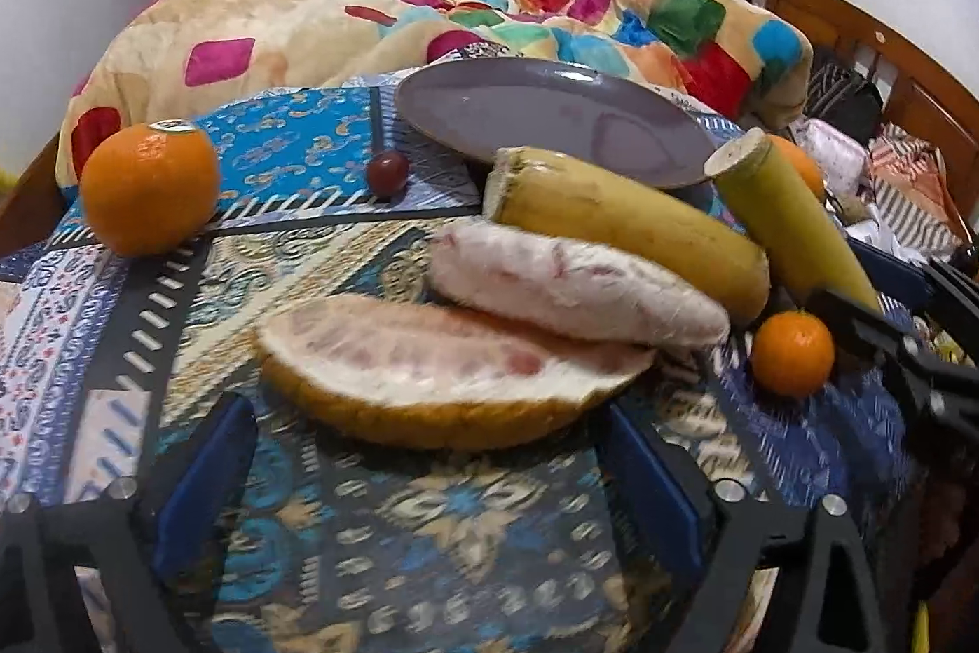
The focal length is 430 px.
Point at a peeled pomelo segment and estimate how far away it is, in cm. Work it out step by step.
Location: (572, 283)
Edge pixels: (569, 337), (588, 243)
Size in pixels = √((588 - 569)² + (337 - 243)²) = 96 px
Physical size ≈ 2.4 cm
Distance from the camera = focal length × physical size / size in pixels = 430 × 2.4 / 96 = 10.8 cm
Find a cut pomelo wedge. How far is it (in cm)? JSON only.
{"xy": [446, 381], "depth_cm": 9.9}
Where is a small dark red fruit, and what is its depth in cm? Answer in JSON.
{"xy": [388, 174], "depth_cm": 18.3}
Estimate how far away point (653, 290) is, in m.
0.097
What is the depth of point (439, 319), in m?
0.115
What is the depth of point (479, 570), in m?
0.083
